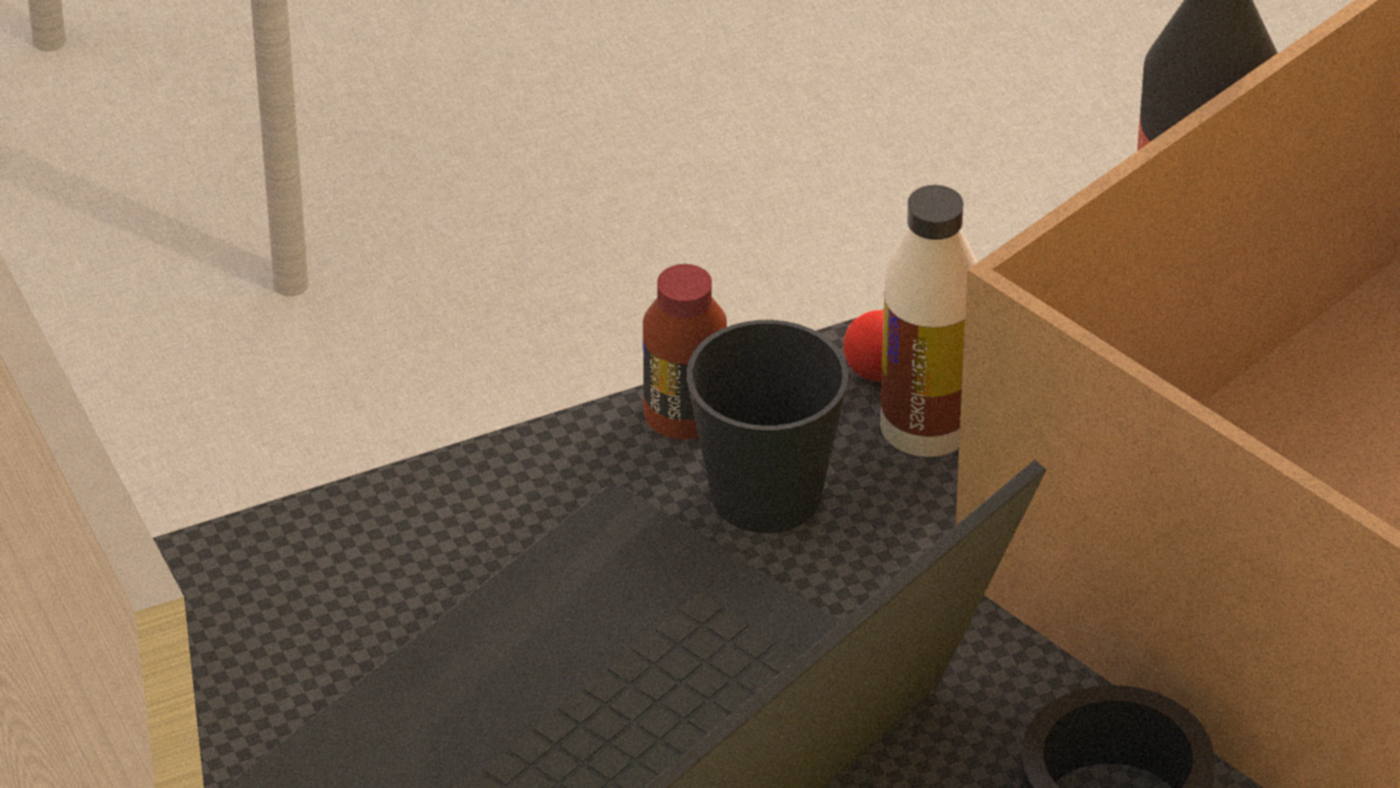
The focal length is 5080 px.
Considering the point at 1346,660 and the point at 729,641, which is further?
the point at 729,641

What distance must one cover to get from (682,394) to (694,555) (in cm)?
10.4

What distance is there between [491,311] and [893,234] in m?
0.336

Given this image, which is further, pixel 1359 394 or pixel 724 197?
pixel 724 197

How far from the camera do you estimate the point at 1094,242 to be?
2642 mm

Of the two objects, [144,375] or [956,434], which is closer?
[956,434]

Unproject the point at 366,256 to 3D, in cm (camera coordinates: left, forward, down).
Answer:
(26.9, 410.5, -11.1)

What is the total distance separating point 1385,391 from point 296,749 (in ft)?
2.136

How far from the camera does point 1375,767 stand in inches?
99.89

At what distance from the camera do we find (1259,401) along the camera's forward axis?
282.3 cm

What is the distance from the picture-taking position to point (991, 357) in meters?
2.602

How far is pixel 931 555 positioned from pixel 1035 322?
16.8 centimetres

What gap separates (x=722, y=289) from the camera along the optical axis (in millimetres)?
4075

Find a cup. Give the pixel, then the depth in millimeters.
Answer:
[767, 420], 2778 millimeters

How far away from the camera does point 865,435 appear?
280.8cm

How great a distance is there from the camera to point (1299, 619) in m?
2.522

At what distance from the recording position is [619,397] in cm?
283.1

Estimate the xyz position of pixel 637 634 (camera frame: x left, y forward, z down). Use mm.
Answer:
(33, 2681, 127)
